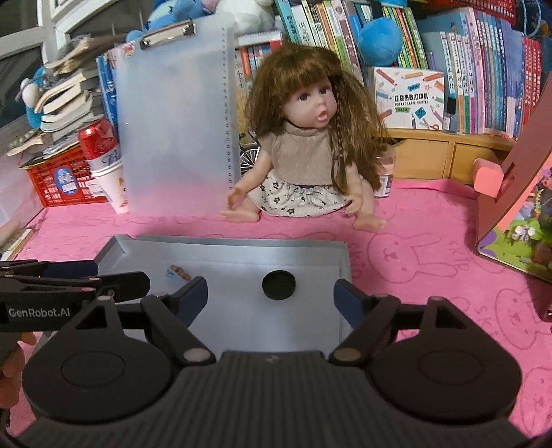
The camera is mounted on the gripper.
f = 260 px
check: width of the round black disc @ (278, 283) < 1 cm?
no
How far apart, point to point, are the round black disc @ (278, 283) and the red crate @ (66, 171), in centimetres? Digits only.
57.2
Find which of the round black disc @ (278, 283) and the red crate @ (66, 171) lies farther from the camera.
red crate
